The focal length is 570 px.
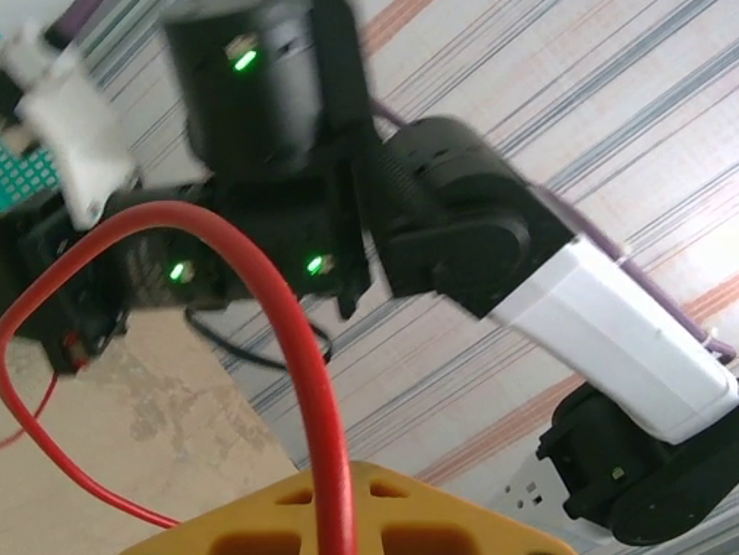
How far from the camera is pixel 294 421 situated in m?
0.834

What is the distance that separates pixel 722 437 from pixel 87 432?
49.2 cm

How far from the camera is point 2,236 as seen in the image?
22.4 centimetres

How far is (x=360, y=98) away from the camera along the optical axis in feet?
0.698

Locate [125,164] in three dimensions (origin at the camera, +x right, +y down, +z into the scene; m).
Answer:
(-0.114, -0.053, 0.259)

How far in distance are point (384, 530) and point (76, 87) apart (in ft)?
0.769

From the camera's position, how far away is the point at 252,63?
0.186 meters

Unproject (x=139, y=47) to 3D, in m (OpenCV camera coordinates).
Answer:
(-0.334, -0.333, 0.804)

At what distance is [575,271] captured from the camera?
0.871ft

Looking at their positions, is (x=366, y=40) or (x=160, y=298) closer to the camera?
(x=160, y=298)

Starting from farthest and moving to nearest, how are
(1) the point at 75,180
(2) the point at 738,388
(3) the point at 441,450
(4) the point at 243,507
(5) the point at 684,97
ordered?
1. (3) the point at 441,450
2. (5) the point at 684,97
3. (2) the point at 738,388
4. (1) the point at 75,180
5. (4) the point at 243,507

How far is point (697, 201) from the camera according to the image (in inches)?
27.93

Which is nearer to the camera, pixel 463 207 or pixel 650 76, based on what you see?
pixel 463 207

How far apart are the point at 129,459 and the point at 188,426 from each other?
104mm

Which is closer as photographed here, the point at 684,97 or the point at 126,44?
the point at 684,97

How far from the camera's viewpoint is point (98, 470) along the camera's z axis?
490 mm

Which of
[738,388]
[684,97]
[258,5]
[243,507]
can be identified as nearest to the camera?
[243,507]

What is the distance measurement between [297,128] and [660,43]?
0.655 m

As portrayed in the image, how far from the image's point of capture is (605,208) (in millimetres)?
728

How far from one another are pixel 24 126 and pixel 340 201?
126 millimetres

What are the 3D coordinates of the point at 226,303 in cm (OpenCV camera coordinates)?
(-6.2, 1.1, 24.4)

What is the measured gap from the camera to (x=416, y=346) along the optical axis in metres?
0.789
